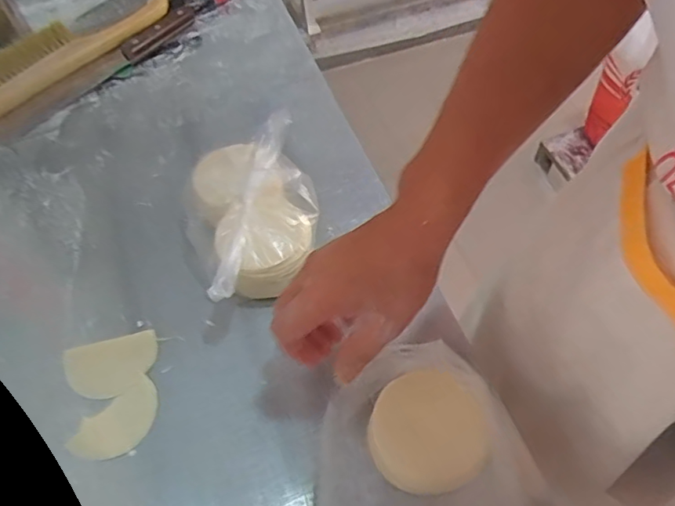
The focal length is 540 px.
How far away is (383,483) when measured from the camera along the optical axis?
1.362 ft

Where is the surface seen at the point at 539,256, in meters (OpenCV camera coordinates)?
(0.177, 0.003, 0.472)

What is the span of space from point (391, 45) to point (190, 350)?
202.2 cm

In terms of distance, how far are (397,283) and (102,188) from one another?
43.5 centimetres

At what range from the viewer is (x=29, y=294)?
21.55 inches

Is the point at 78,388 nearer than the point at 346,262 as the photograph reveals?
No

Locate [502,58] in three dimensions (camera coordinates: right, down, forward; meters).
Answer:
(0.106, -0.125, 0.344)

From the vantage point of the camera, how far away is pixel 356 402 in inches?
18.54

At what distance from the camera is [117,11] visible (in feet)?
2.747

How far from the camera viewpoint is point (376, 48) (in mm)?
2234

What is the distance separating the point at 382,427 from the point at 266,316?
16.4 centimetres

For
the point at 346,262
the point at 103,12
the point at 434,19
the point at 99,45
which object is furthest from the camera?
the point at 434,19

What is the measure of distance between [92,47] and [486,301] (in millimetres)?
616

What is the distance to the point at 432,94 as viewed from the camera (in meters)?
2.016

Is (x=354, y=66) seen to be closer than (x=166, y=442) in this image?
No

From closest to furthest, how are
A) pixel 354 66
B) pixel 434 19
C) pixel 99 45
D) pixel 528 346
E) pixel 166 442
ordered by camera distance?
pixel 166 442, pixel 528 346, pixel 99 45, pixel 354 66, pixel 434 19

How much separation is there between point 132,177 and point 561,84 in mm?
487

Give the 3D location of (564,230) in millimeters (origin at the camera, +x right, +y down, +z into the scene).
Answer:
(184, -18, 437)

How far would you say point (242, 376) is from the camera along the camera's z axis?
0.492 metres

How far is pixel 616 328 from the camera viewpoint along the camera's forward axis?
368 millimetres

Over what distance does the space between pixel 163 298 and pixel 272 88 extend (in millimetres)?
334

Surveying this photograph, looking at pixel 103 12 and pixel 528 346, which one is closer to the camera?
pixel 528 346

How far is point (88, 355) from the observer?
1.651 ft
